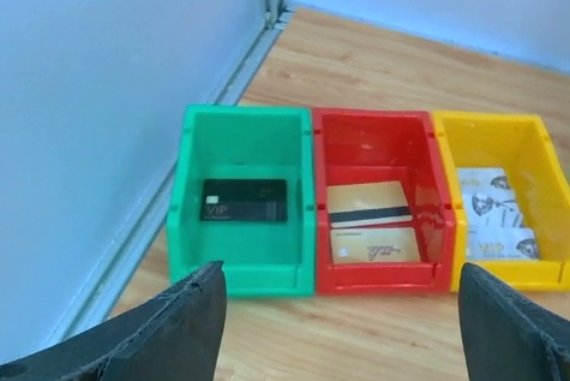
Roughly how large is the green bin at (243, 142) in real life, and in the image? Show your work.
Physical span ≈ 18.0 cm
Edges: (241, 107), (241, 296)
Apparent span = 296 - 107 = 189 px
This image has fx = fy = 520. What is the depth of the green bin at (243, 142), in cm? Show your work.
Depth = focal length × physical span / apparent span = 520 × 18.0 / 189 = 49.5 cm
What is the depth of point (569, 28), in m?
0.700
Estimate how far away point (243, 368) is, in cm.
43.3
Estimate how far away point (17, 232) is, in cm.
39.3
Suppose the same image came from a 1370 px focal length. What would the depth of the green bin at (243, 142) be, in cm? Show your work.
Depth = focal length × physical span / apparent span = 1370 × 18.0 / 189 = 130.5 cm
